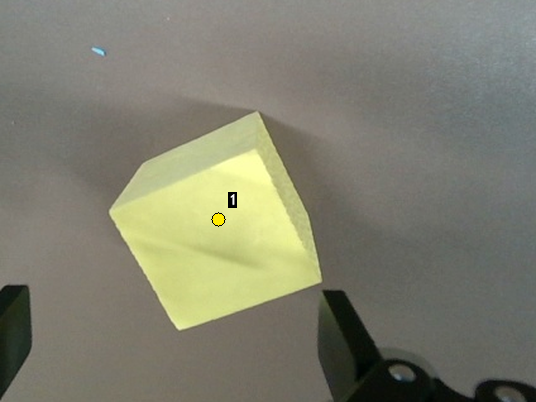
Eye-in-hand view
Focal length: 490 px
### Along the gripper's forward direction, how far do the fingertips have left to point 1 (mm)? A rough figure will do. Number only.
25

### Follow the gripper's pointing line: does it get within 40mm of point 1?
yes

